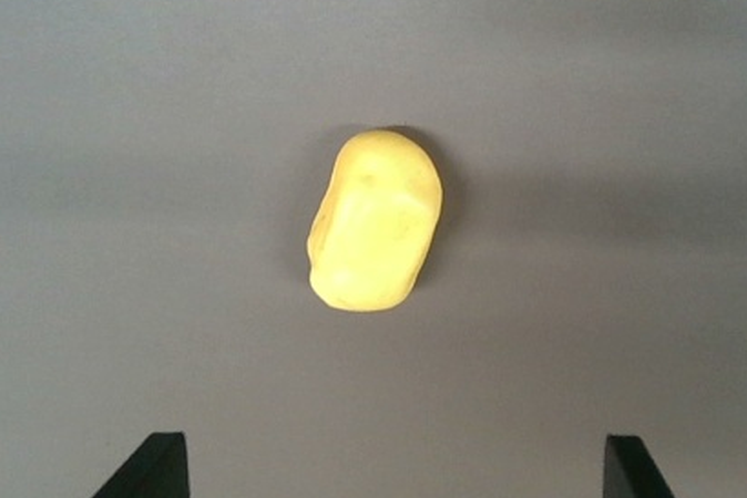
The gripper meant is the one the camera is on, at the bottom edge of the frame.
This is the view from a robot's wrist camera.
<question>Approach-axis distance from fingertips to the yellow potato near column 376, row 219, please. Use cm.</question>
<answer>16 cm</answer>
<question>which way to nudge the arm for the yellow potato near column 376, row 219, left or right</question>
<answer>left</answer>
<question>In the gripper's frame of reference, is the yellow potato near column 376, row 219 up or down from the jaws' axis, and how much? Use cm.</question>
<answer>up 5 cm</answer>
